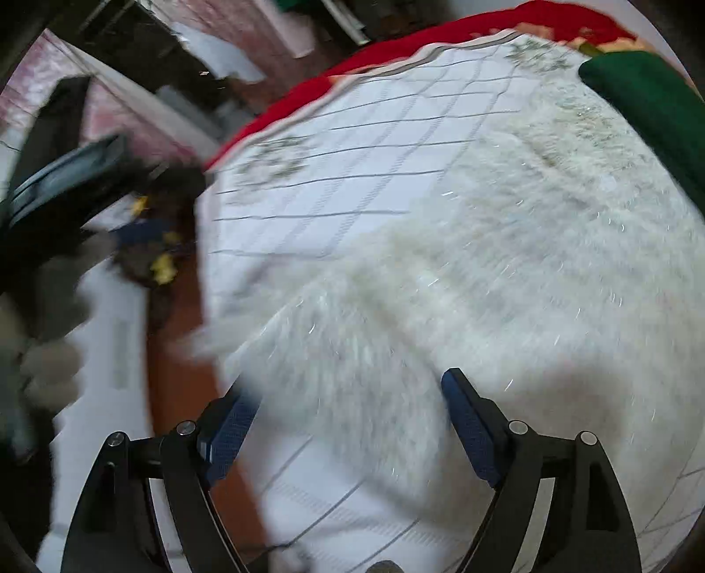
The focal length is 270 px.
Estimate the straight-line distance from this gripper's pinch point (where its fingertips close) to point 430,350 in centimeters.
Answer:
4.1

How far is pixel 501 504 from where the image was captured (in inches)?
1.69

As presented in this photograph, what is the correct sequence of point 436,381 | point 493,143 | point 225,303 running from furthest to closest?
point 225,303, point 493,143, point 436,381

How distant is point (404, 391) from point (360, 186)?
162 mm

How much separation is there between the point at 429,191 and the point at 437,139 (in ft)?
0.23

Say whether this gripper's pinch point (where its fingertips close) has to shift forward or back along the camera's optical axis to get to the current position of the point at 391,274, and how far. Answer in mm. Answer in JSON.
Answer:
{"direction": "forward", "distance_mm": 29}

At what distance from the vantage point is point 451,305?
0.465 ft

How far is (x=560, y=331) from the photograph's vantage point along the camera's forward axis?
114 millimetres

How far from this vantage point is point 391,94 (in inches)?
10.22

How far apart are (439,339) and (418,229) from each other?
0.239ft

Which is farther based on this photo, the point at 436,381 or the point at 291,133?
the point at 291,133

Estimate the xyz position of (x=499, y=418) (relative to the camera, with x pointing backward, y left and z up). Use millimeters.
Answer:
(-77, -51, -42)

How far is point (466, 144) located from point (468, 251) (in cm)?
11.1

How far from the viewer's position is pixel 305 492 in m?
0.14

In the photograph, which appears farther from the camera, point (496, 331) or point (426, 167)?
point (426, 167)

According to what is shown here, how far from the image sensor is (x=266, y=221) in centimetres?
25.3

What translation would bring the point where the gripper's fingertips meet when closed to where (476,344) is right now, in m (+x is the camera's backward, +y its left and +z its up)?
(-0.001, -0.065, 0.011)

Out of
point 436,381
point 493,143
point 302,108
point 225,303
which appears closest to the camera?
point 436,381

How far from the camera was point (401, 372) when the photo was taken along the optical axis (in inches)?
4.98

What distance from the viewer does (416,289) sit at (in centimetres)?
15.0

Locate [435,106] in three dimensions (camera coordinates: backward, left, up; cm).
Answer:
(-22.3, -8.8, 20.1)

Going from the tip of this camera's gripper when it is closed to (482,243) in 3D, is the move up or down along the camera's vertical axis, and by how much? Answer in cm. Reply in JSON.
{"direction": "up", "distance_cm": 6.9}

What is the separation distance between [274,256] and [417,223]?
12.7 cm

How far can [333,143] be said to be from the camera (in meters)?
0.26

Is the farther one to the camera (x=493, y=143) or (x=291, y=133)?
(x=291, y=133)

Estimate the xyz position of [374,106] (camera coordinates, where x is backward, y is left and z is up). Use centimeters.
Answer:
(-26.3, -2.7, 22.8)

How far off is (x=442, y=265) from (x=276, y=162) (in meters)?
0.24
